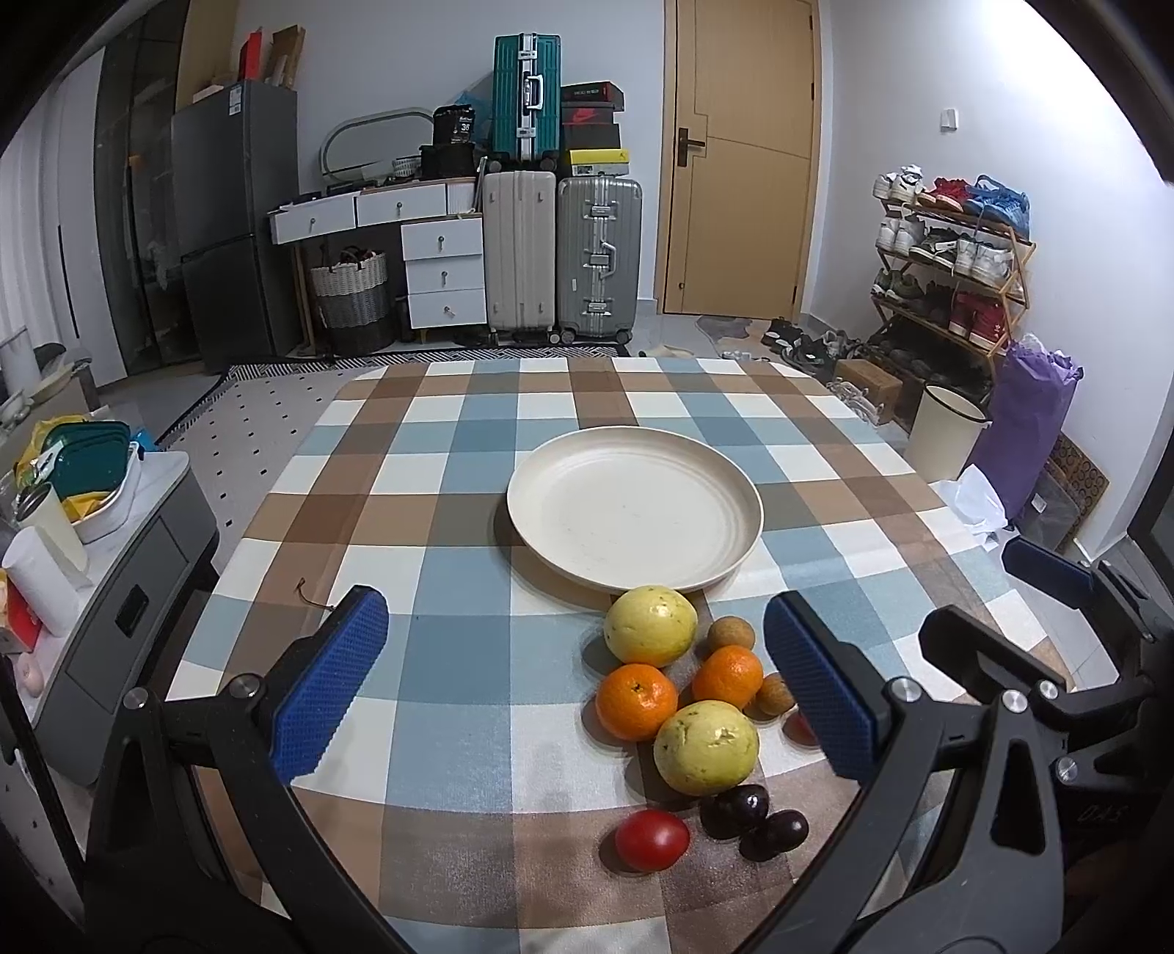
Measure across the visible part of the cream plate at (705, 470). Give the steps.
Physical size: about 19.6 cm
Edges: (509, 510), (762, 507)
Apparent size = sqrt((762 - 509)^2 + (510 - 507)^2) = 253 px
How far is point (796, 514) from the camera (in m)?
0.362
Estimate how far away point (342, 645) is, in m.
0.083
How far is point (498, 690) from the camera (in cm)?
22.8
